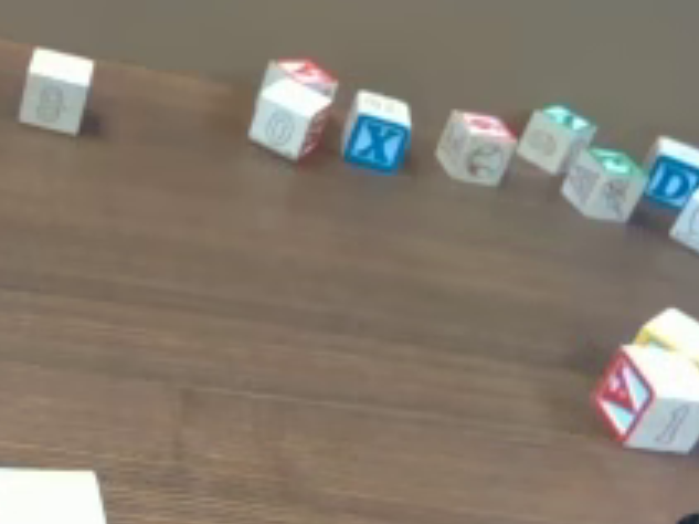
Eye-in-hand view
From the viewpoint of this shot, is the surface at (187, 303) under 0.2 metres away? True or false?
False
between the surface at (332, 240) and the surface at (624, 479) which is further from camera
Of the surface at (332, 240) and the surface at (624, 479), the more remote from the camera is the surface at (332, 240).
Find the distance between the surface at (256, 336) and the camera.
The surface at (256, 336) appears at a camera distance of 0.429 metres.
